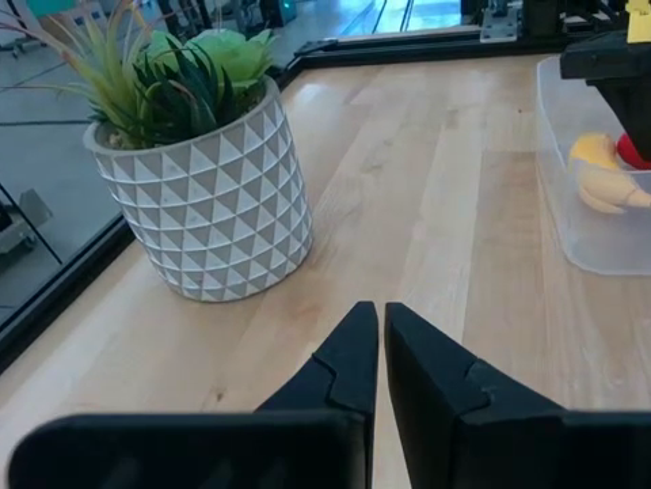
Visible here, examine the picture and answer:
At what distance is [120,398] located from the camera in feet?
0.927

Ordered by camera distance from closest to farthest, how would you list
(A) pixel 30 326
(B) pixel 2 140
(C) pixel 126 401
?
(C) pixel 126 401
(A) pixel 30 326
(B) pixel 2 140

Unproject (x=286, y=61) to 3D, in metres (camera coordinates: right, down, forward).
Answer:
(-0.063, -0.302, 0.731)

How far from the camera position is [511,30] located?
25.43 inches

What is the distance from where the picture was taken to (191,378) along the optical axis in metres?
0.284

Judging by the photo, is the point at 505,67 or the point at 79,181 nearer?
the point at 505,67

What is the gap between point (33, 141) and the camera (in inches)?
121.92

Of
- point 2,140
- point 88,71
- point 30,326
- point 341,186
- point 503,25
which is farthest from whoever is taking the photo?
point 2,140

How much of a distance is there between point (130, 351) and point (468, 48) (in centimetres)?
60.7

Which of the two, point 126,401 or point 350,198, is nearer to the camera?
point 126,401

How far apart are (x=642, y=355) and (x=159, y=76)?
31.1cm

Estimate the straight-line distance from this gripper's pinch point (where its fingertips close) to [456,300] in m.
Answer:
0.199

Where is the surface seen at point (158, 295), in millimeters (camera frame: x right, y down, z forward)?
(-134, 41, 355)

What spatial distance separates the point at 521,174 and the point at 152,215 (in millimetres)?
311

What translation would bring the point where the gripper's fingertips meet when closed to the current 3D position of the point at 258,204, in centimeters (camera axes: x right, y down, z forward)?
(-5.9, -4.7, 18.8)

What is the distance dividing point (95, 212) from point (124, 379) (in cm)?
211.4

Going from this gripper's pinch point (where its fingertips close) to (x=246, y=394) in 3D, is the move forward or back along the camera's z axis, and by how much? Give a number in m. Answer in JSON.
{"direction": "forward", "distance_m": 0.158}

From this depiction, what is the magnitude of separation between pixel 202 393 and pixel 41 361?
13.7cm

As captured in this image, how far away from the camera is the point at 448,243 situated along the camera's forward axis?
1.108 feet

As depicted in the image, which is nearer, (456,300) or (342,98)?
(456,300)

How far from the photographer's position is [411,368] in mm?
80

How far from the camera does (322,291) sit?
324mm

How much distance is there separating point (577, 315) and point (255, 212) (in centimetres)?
21.5

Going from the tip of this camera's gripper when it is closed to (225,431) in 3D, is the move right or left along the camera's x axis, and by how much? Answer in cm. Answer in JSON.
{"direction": "left", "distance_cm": 2.2}

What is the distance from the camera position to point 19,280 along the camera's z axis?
1.845 m

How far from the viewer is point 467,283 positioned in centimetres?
30.2

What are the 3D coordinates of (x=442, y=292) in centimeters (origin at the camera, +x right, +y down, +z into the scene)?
(8.1, 3.3, 30.0)
